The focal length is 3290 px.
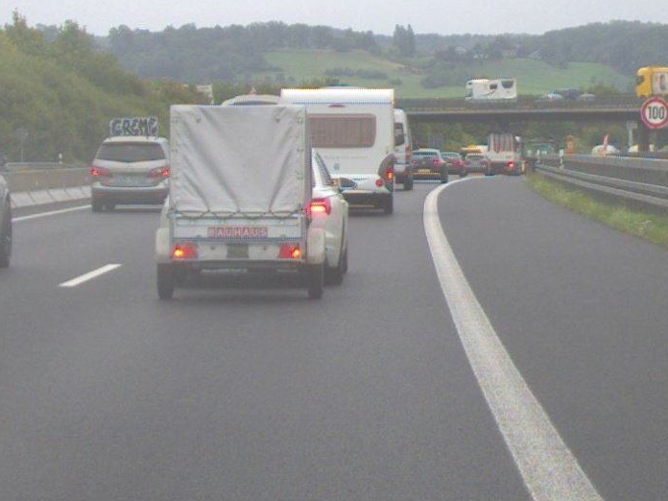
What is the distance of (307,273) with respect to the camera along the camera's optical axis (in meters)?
30.3

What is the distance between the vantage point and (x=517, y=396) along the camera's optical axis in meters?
19.1

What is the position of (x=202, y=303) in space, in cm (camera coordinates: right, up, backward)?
(-117, -47, -2937)

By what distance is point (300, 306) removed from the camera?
2932cm

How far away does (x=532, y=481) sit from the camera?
14407mm

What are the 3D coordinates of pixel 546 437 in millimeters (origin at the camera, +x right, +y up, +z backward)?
(1069, -932, -16514)

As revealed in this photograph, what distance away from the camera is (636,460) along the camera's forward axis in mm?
15665

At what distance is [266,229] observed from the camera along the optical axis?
29.5 meters

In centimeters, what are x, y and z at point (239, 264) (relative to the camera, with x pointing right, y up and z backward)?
(-87, -13, -3038)

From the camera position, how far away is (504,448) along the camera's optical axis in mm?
16000

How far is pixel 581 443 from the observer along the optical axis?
1615cm

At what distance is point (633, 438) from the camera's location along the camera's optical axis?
1659 centimetres
